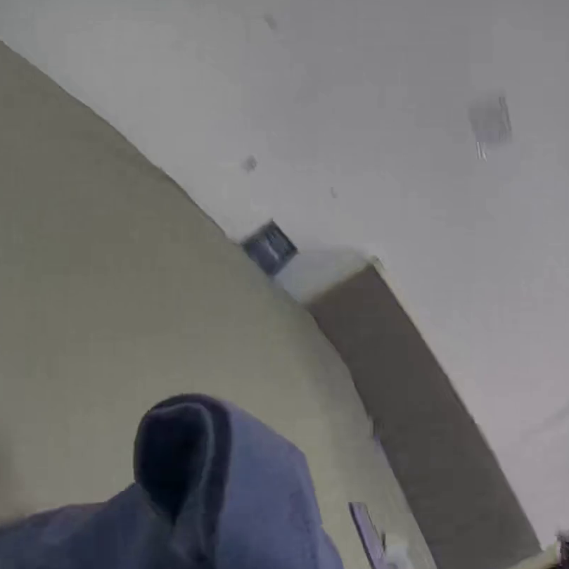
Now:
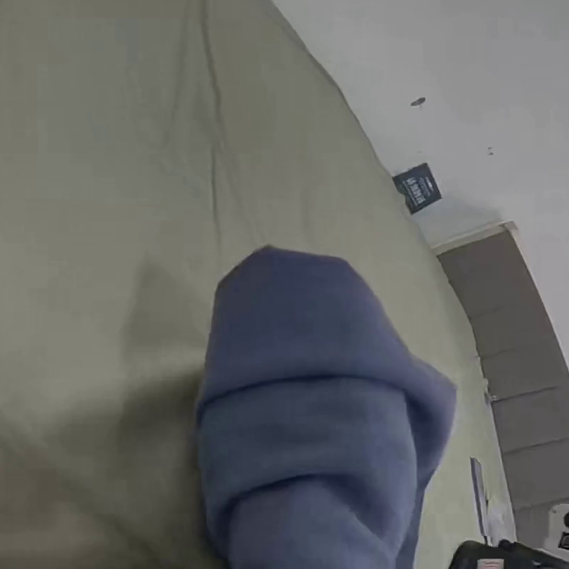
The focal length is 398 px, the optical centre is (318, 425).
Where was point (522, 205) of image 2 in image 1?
[378, 238]
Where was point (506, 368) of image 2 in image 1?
[388, 403]
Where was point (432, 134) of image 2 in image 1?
[272, 191]
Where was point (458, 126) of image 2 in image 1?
[293, 176]
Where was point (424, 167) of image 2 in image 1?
[271, 224]
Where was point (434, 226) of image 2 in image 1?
[296, 280]
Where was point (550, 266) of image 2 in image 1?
[429, 289]
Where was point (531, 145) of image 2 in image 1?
[372, 176]
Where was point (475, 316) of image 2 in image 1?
[350, 359]
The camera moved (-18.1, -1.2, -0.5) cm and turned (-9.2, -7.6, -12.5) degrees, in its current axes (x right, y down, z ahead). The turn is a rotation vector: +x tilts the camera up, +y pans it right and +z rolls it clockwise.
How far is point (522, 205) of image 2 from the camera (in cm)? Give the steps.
In image 1: (378, 238)
Lens distortion: too large to triangulate
Depth ≈ 121.7 cm
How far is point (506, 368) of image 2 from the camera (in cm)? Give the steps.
In image 1: (388, 403)
Lens distortion: too large to triangulate
Depth ≈ 112.4 cm
